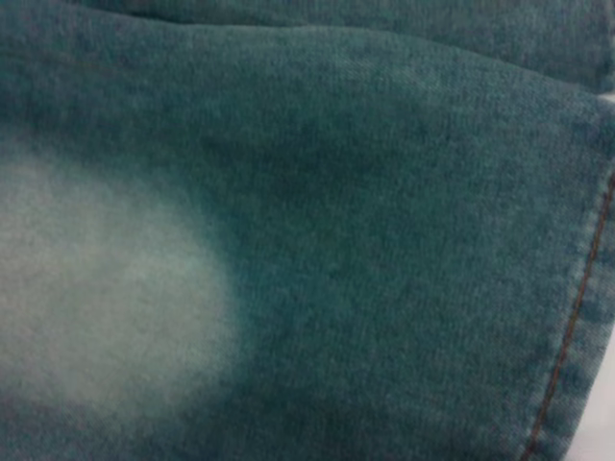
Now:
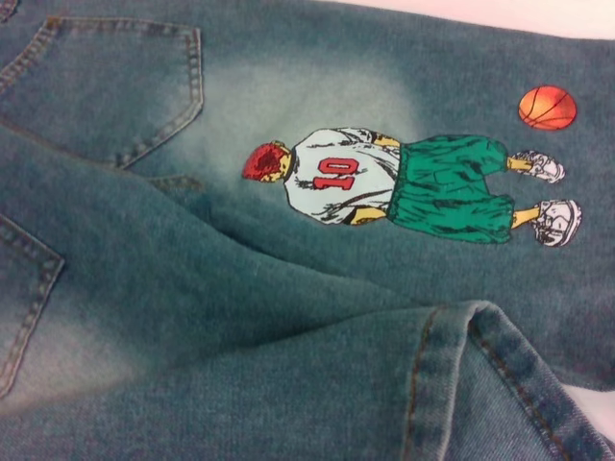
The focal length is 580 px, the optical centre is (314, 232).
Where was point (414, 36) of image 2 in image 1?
out of view
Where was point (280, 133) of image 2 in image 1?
out of view
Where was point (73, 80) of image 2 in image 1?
out of view
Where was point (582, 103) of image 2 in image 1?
out of view
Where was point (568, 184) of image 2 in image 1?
out of view
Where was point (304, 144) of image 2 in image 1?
out of view
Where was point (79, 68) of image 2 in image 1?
out of view
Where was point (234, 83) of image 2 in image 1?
out of view
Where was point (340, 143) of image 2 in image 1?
out of view
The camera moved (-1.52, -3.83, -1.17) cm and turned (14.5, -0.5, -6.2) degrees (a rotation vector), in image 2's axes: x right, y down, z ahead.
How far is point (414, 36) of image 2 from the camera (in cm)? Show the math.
Same point in image 1: out of view, so can't triangulate
Depth ≈ 32.1 cm
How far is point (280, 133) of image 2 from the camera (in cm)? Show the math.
Same point in image 1: out of view, so can't triangulate
Depth ≈ 30.3 cm
